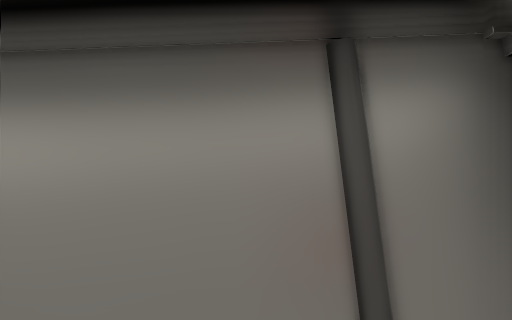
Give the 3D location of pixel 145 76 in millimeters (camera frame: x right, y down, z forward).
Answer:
(-150, -113, 505)

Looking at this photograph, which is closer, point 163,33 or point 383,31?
point 163,33

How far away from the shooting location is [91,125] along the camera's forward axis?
0.488 metres

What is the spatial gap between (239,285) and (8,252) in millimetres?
287

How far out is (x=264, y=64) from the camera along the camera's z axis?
52.7 centimetres

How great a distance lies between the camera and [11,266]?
454 millimetres

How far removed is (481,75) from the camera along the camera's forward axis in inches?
22.21

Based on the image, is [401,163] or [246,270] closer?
[246,270]

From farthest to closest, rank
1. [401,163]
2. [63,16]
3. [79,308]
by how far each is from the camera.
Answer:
1. [401,163]
2. [79,308]
3. [63,16]

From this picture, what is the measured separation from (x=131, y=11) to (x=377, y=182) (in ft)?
1.258

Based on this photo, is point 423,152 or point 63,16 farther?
point 423,152

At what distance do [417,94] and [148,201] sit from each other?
0.411 metres

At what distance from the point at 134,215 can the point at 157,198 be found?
36mm

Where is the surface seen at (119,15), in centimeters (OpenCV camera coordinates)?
(-15.7, -16.6, 42.9)

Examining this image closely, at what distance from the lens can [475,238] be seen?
527mm

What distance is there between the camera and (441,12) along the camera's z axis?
19.52 inches

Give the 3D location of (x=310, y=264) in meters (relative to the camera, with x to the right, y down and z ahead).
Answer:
(0.073, 0.139, 0.496)

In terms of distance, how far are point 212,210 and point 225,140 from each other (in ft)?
0.313

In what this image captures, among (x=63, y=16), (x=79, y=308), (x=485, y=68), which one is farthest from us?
(x=485, y=68)

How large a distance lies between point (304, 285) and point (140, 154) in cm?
27.6

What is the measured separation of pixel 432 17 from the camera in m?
0.508

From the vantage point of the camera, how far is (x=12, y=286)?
0.451m

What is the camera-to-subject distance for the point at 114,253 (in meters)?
0.469
